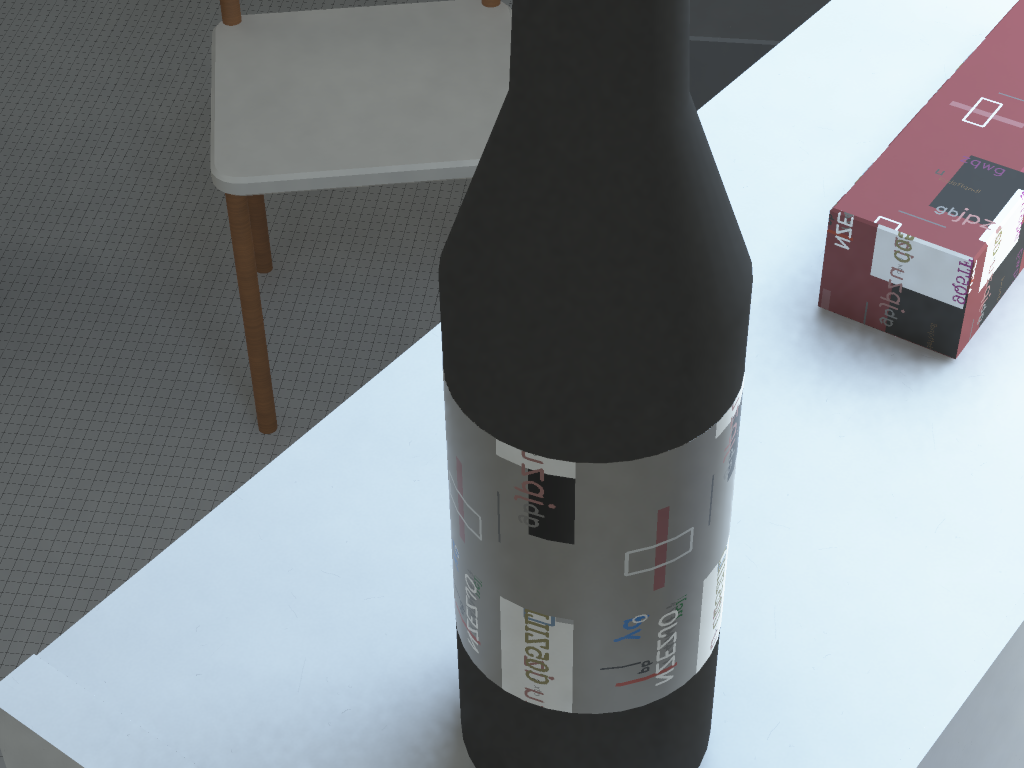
Work out how far the spot at column 868, row 82 is from the camera's viewpoint. [centimeters]
~65.3 centimeters
Work out how far the spot at column 0, row 762 is from the camera's viewpoint. [centimeters]
~230.4 centimeters
Work out how far the spot at column 816, row 610 is from the camera's viewpoint. [centimeters]
~47.3 centimeters
Work out how far the spot at column 93, row 596 is from the camera's viewpoint. [centimeters]
~250.5 centimeters
